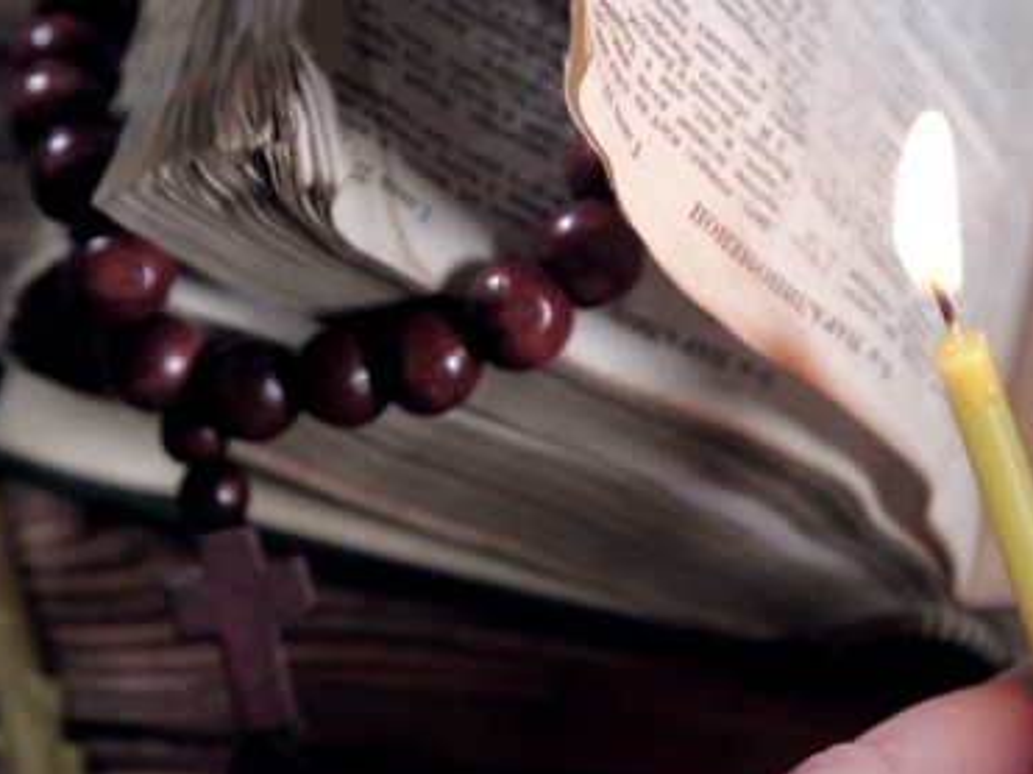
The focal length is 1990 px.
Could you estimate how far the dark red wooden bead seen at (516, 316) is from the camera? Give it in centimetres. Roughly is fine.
25 centimetres
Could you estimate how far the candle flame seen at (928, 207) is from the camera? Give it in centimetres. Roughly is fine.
22 centimetres
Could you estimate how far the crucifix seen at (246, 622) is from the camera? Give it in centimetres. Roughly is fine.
27 centimetres
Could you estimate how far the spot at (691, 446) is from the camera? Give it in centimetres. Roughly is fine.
28 centimetres
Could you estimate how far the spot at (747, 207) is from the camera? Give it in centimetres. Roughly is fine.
24 centimetres
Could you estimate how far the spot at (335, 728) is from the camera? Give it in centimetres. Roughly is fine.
31 centimetres
